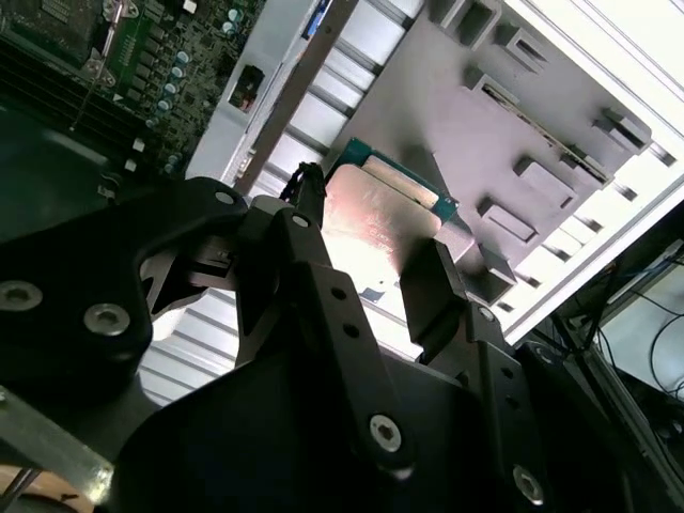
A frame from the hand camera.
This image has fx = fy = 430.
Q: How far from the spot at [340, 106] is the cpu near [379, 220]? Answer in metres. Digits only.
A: 0.230
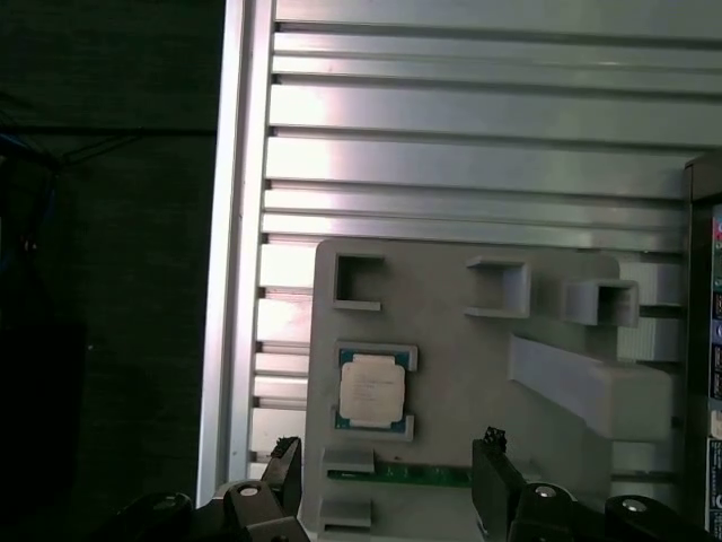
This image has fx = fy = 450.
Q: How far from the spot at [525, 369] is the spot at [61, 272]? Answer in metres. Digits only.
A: 1.283
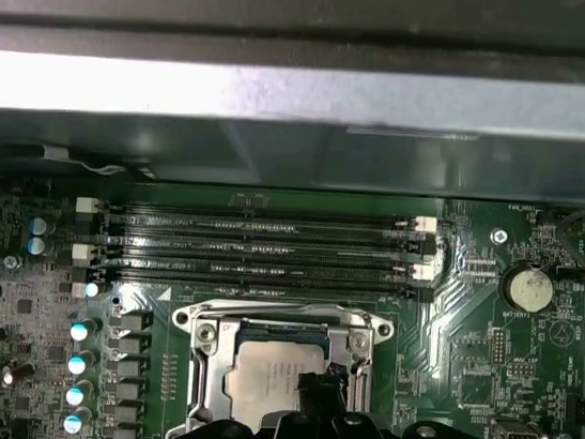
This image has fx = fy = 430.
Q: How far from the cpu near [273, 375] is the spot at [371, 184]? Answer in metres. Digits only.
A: 0.096
